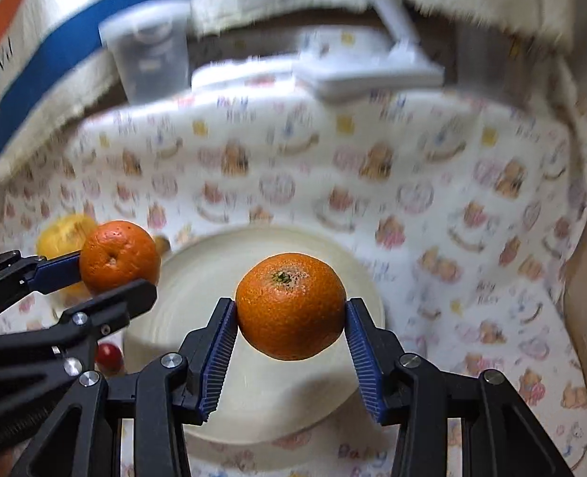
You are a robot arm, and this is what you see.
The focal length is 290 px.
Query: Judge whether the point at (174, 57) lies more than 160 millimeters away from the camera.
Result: yes
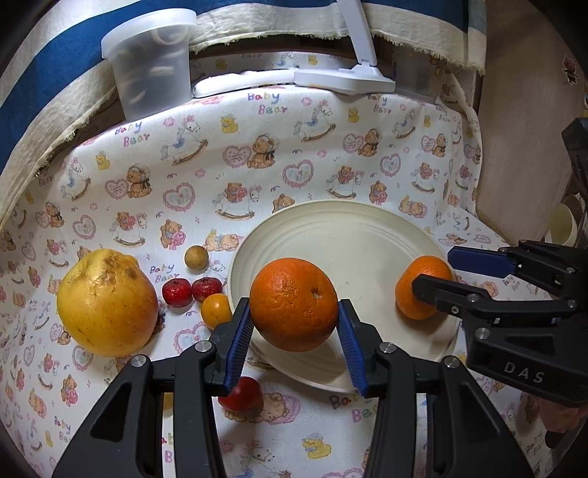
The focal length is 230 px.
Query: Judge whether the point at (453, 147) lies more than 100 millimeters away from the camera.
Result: yes
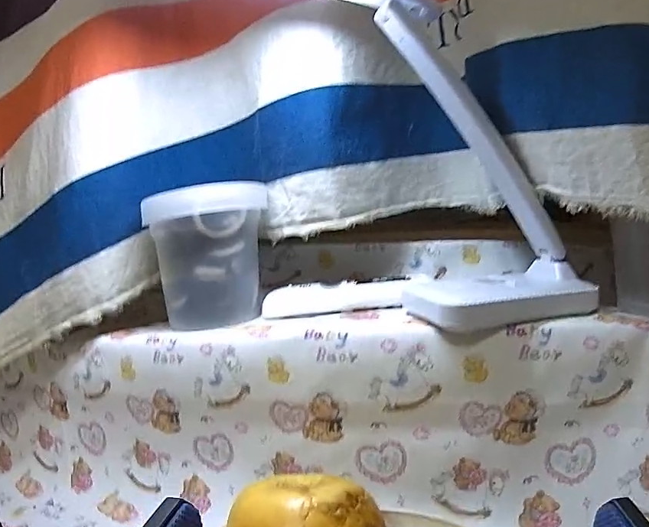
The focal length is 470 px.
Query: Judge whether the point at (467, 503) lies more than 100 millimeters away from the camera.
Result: yes
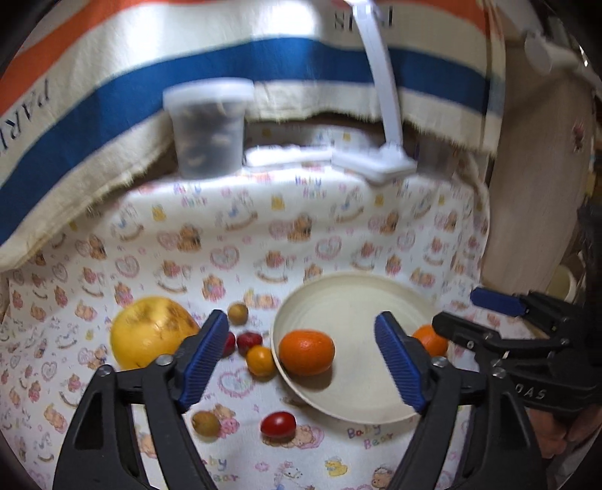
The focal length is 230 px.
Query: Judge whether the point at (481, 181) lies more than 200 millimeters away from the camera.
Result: yes
